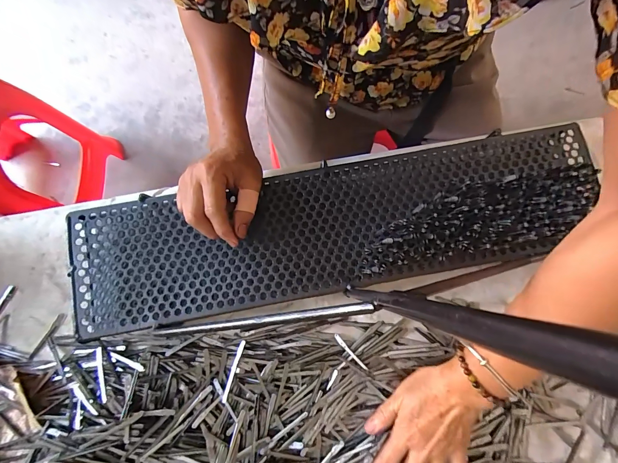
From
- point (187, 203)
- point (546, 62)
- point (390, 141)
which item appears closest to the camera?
point (187, 203)

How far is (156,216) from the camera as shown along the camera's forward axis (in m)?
0.358

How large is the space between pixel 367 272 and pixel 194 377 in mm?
239

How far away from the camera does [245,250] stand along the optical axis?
1.148 ft

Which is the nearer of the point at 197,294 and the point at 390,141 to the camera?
the point at 197,294

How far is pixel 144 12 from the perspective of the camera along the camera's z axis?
47.29 inches

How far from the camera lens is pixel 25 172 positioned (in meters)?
1.052

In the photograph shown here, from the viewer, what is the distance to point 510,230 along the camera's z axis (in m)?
0.332

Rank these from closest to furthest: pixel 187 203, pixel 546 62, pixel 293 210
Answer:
pixel 187 203, pixel 293 210, pixel 546 62

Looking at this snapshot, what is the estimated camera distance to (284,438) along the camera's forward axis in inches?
14.01

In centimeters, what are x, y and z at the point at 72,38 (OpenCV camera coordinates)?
(-93.0, -76.1, 123.2)

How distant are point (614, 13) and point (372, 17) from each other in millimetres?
162

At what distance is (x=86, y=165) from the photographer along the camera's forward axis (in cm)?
93.3

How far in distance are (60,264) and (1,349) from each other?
11.9 cm

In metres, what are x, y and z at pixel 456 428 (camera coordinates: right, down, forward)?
(0.150, 0.201, 0.318)

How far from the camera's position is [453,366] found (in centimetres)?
31.1

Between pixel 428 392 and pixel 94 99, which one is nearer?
pixel 428 392

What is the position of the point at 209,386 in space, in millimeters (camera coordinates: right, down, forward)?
(-115, 180, 362)

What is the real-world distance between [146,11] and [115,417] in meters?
1.416

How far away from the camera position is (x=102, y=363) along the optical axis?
1.240 ft

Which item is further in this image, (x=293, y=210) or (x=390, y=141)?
(x=390, y=141)

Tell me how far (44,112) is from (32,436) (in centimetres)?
82.5

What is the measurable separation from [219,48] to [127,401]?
0.423 m
